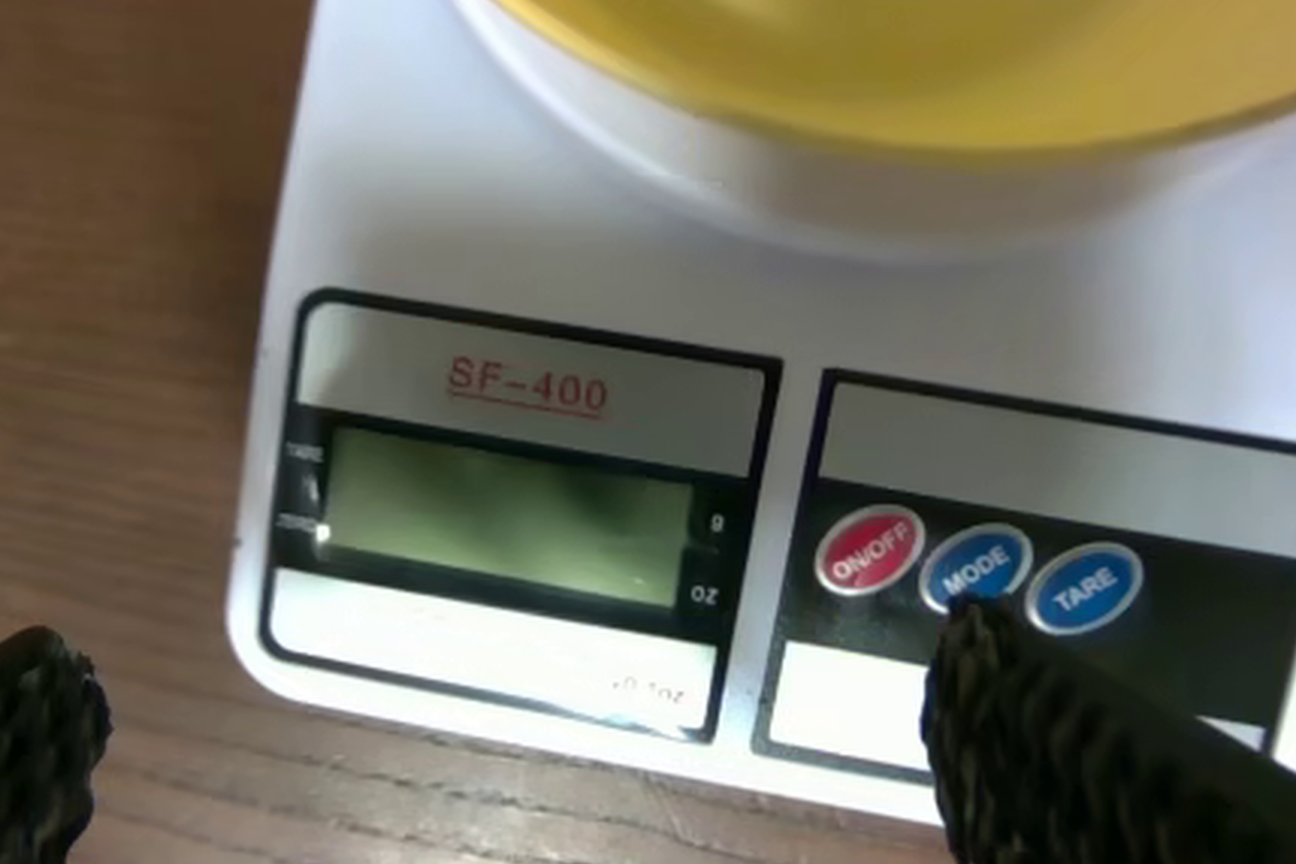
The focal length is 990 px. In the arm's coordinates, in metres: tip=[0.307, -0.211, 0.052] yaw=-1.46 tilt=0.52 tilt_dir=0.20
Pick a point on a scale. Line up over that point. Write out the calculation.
Scale: pixel (654, 448)
Spot straight below the gripper: (519, 592)
Offset right in the image ≈ 0.018 m
Offset up in the image ≈ 0.021 m
Image right, in the arm's axes = (cos(yaw), sin(yaw)) = (cos(-1.46), sin(-1.46)) = (0.111, -0.994)
Image up, in the arm's axes = (-sin(yaw), cos(yaw)) = (0.994, 0.111)
Move = offset right × image right + offset up × image up = 0.018 × (0.111, -0.994) + 0.021 × (0.994, 0.111) = (0.023, -0.016) m
New position = tip + move = (0.307, -0.211) + (0.023, -0.016) = (0.330, -0.227) m
Length of the move = √(0.023² + (-0.016)²) = 0.028 m
Already lined up (within 0.02 m)? 0.028 ≥ 0.02, so no
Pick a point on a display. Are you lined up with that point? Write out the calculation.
Display: pixel (545, 524)
Spot straight below the gripper: (519, 592)
Offset right in the image ≈ 0.004 m
Offset up in the image ≈ 0.010 m
Image right, in the arm's axes = (cos(yaw), sin(yaw)) = (cos(-1.46), sin(-1.46)) = (0.111, -0.994)
Image up, in the arm's axes = (-sin(yaw), cos(yaw)) = (0.994, 0.111)
Move = offset right × image right + offset up × image up = 0.004 × (0.111, -0.994) + 0.010 × (0.994, 0.111) = (0.010, -0.003) m
New position = tip + move = (0.307, -0.211) + (0.010, -0.003) = (0.317, -0.214) m
Length of the move = √(0.010² + (-0.003)²) = 0.010 m
Lined up (within 0.02 m)? 0.010 < 0.02, so yes
